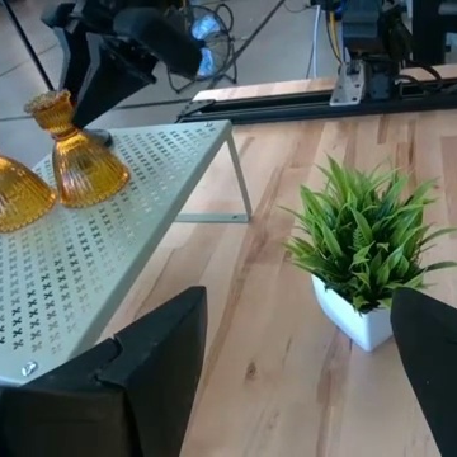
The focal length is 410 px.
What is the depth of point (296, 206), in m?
0.531
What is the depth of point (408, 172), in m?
0.537
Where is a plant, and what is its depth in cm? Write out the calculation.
Location: (359, 220)
Edges: (298, 265), (425, 196)
Apparent size = √((425 − 298)² + (265 − 196)²) = 145 px
Real size ≈ 10.2 cm
Distance = focal length × real size / apparent size = 410 × 10.2 / 145 = 28.8 cm
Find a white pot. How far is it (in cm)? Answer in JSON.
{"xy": [368, 329], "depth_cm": 32.0}
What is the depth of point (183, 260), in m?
0.497
